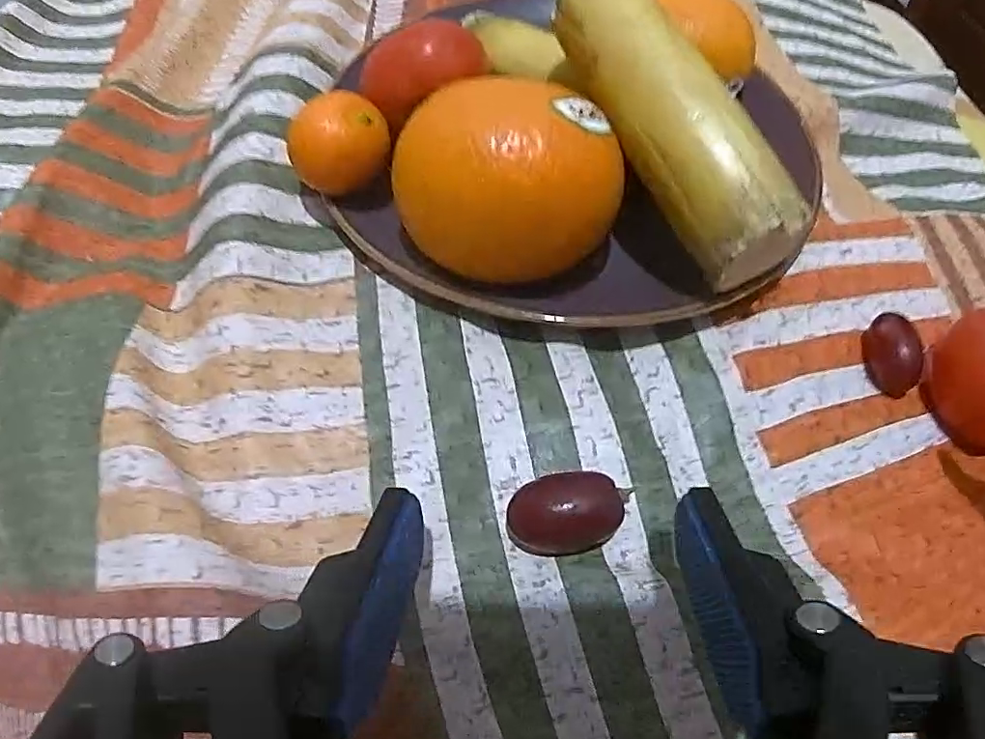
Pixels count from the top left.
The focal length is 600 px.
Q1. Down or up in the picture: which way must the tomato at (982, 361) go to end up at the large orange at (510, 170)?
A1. up

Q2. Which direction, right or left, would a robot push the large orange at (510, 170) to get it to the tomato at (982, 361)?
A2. right

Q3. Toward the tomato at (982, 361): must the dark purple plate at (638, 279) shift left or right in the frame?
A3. right

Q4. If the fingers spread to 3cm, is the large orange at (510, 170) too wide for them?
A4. yep

